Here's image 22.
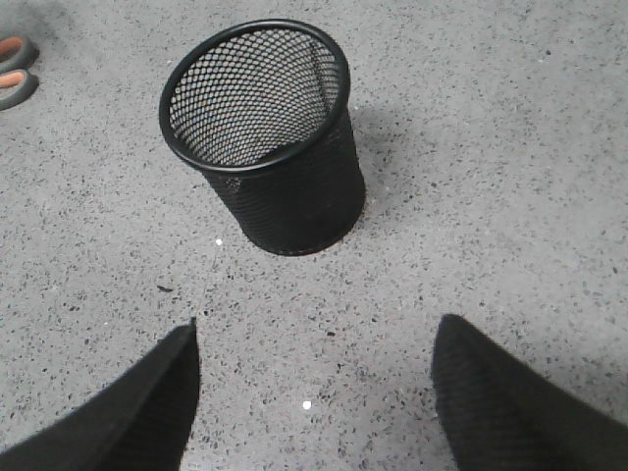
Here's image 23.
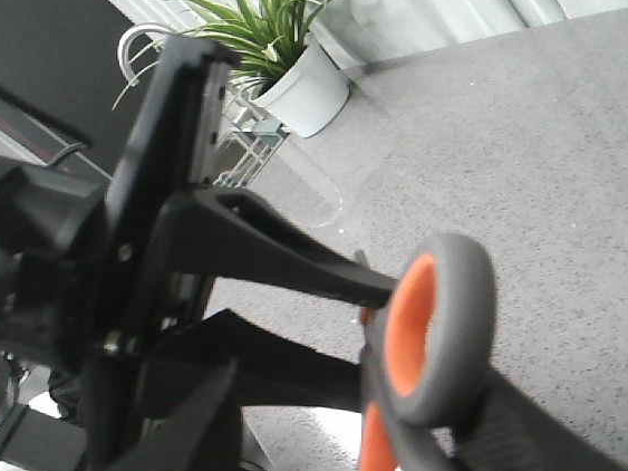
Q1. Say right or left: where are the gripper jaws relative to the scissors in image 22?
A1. right

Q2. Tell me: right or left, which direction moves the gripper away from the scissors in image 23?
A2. left

